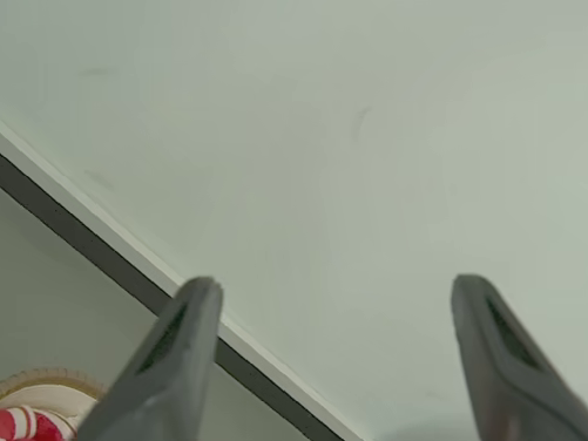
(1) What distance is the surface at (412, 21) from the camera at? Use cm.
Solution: Approximately 52.2cm.
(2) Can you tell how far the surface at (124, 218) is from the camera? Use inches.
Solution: 26.8in, roughly.
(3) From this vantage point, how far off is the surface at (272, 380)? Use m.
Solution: 0.766m.
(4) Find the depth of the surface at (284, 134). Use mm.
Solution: Around 596mm.
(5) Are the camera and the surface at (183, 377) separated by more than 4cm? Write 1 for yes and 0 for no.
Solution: 1
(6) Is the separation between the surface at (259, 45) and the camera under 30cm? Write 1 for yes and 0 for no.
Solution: 0
